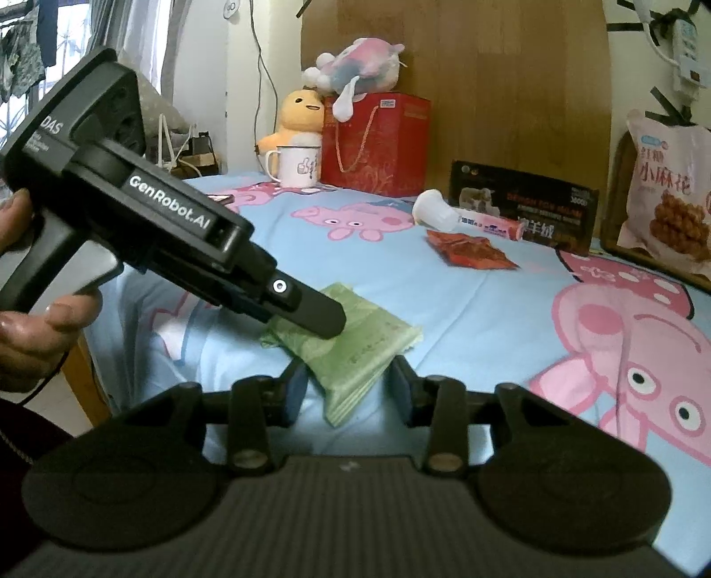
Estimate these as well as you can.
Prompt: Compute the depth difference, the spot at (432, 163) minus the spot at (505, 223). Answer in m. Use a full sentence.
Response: The depth of the spot at (432, 163) exceeds that of the spot at (505, 223) by 0.244 m.

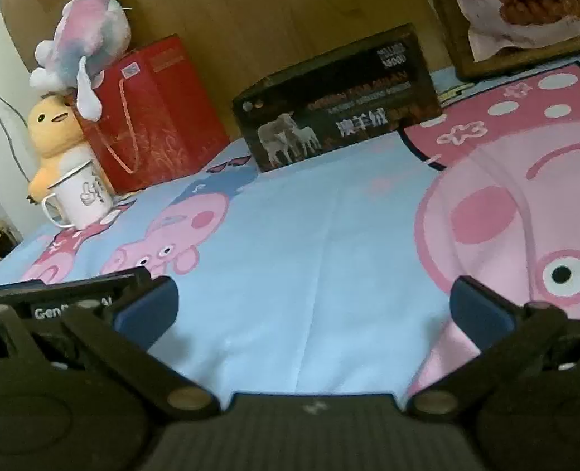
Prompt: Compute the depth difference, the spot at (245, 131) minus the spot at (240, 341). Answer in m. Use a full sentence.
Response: The depth of the spot at (245, 131) exceeds that of the spot at (240, 341) by 0.167 m.

